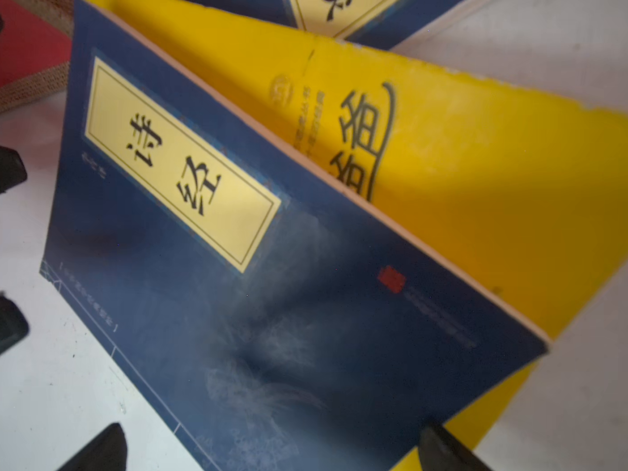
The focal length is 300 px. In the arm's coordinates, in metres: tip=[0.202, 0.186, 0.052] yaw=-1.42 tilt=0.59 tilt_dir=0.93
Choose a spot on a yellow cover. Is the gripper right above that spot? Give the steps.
Yellow cover: at (532, 183)
Spot straight below the gripper: (298, 409)
Offset right in the picture: about 0.066 m
Offset up in the picture: about 0.072 m
Picture right, in the arm's axes = (cos(yaw), sin(yaw)) = (cos(-1.42), sin(-1.42)) = (0.150, -0.989)
Picture up, in the arm's axes = (-sin(yaw), cos(yaw)) = (0.989, 0.150)
Move = offset right * picture right + offset up * picture up = 0.066 * (0.150, -0.989) + 0.072 * (0.989, 0.150) = (0.081, -0.054) m
New position = tip + move = (0.202, 0.186) + (0.081, -0.054) = (0.283, 0.132) m
Distance to move = sqrt(0.081^2 + (-0.054)^2) = 0.097 m
Lined up (within 0.02 m)? 0.097 >= 0.02, so no
